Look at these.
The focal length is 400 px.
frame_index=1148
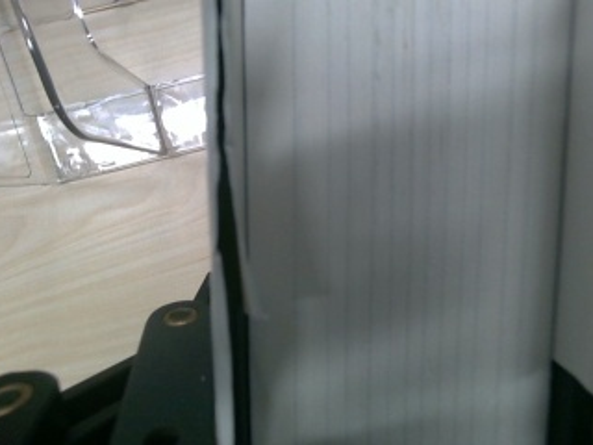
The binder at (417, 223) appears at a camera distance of 5.9 centimetres.
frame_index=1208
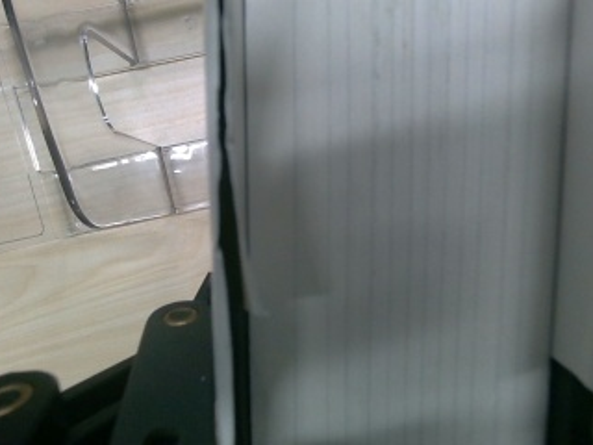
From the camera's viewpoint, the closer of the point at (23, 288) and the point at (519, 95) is the point at (519, 95).
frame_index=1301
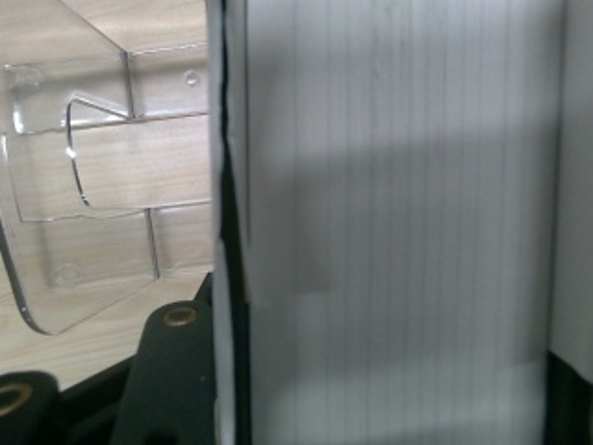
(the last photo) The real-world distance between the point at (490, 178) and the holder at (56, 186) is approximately 26.6 centimetres.
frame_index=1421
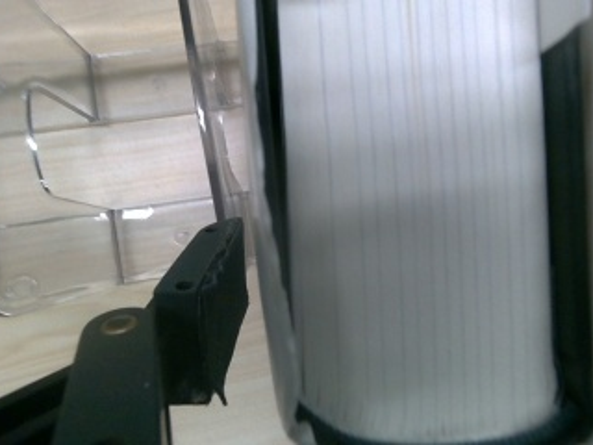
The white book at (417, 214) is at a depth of 5.8 centimetres.
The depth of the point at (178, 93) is 25.2 centimetres.
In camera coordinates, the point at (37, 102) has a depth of 24.5 centimetres.
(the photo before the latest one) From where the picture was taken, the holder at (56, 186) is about 25.5 centimetres away.
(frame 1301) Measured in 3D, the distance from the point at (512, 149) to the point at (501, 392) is 3.8 centimetres.
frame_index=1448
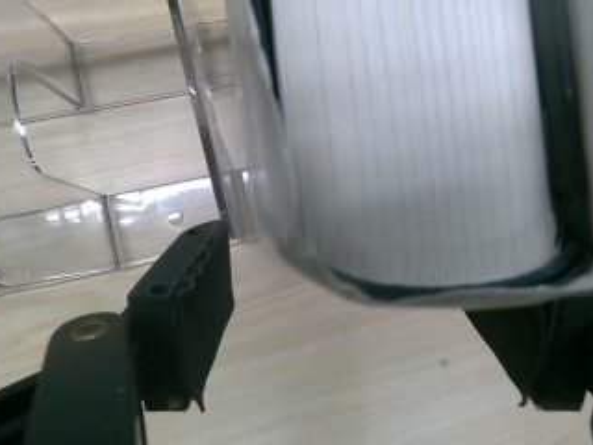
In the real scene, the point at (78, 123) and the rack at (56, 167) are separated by 3.0 centimetres, point to point.
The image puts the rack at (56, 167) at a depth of 24.4 centimetres.
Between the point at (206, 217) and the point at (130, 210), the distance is 4.5 centimetres.
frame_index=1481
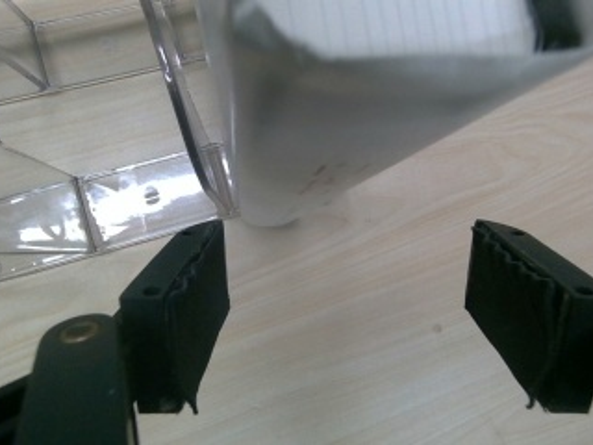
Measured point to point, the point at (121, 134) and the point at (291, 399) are 19.1 centimetres apart.
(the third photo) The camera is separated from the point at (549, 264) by 6.1 centimetres.
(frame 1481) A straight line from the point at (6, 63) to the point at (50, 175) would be 6.9 centimetres long.
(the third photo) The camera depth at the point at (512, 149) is 5.9 centimetres.
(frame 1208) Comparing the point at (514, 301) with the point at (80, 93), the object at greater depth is the point at (80, 93).
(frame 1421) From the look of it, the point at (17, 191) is 24.3 centimetres from the camera.
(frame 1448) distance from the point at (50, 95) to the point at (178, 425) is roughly 21.4 centimetres
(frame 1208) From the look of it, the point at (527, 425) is 6.4 centimetres from the camera.
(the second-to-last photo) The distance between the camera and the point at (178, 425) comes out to 24.8 centimetres.
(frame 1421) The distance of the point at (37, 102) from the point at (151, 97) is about 6.6 centimetres.
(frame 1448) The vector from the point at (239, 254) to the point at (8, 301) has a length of 13.5 centimetres.
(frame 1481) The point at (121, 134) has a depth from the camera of 24.1 centimetres.
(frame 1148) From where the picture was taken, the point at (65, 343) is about 27.8 centimetres away.
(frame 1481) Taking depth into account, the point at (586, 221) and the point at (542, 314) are 26.3 centimetres apart.
